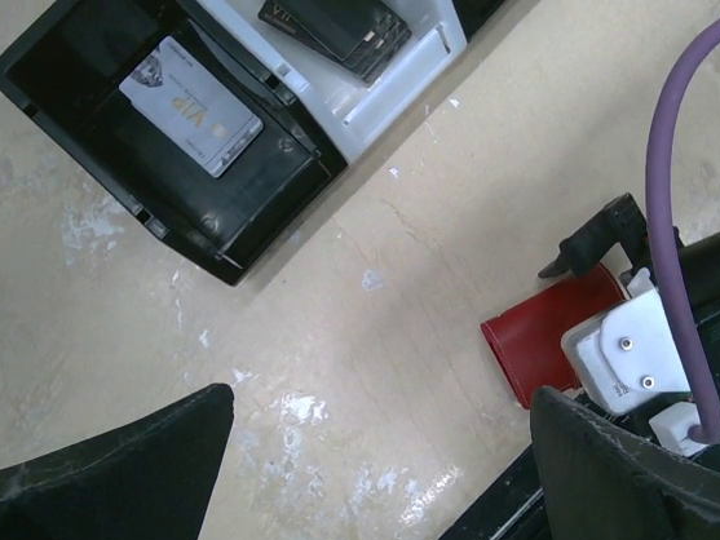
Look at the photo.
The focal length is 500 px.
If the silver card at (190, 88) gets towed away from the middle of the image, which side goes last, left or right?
Right.

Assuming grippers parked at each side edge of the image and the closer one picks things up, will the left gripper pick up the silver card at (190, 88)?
Yes.

